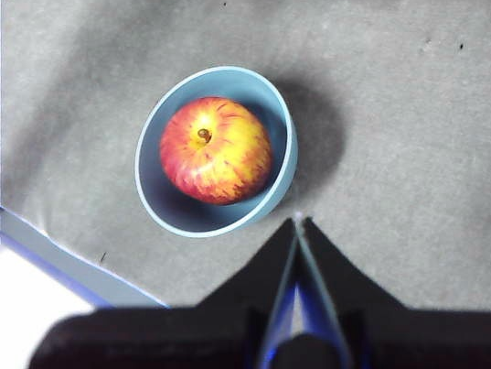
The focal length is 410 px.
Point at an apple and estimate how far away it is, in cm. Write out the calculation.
Pixel: (216, 153)
Edge pixels: (164, 128), (269, 173)
Apparent size = √((269 − 164)² + (173 − 128)²) = 114 px
True size ≈ 7.8 cm
Depth = focal length × true size / apparent size = 410 × 7.8 / 114 = 28.1 cm
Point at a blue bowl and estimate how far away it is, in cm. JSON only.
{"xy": [184, 215], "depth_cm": 29.2}
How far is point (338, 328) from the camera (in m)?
0.07
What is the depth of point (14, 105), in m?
0.45
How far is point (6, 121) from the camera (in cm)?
44.8
